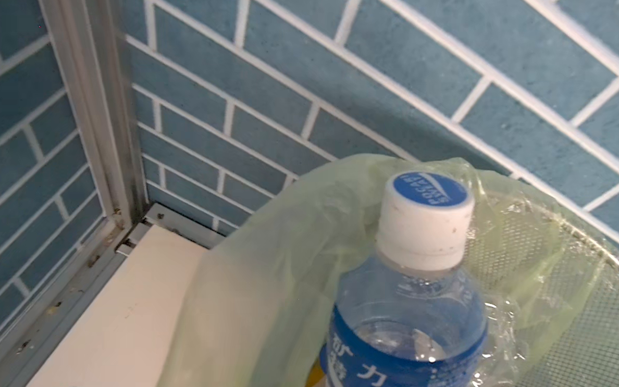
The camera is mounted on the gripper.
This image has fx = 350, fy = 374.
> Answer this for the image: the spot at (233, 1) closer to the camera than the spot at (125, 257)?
yes
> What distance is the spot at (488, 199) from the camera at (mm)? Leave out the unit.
165
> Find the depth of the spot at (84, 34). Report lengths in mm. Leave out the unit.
295
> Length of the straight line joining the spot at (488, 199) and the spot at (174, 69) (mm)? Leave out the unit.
264
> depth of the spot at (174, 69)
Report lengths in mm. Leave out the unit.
321
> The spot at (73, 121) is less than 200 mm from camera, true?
no
